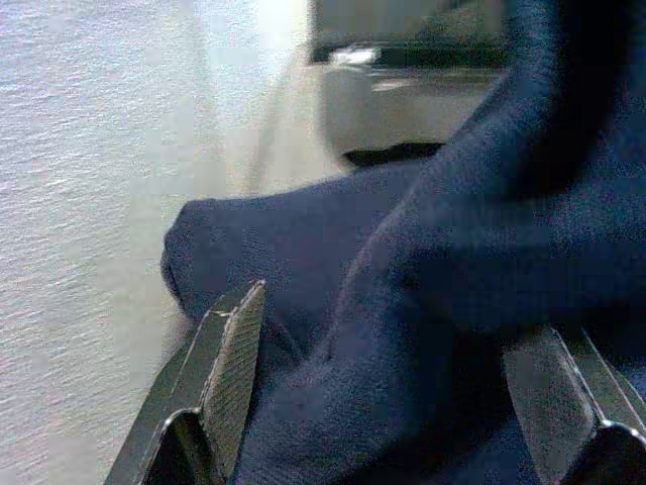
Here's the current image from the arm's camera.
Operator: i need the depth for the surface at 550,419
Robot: About 7.4 cm.
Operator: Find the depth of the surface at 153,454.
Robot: The depth is 6.0 cm.
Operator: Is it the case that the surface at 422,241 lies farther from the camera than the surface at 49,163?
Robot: no
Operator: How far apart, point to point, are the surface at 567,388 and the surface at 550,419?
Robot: Somewhere around 0.8 cm.
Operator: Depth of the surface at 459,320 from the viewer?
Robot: I'd say 7.8 cm.
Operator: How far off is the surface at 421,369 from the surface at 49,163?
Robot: Just about 22.8 cm.
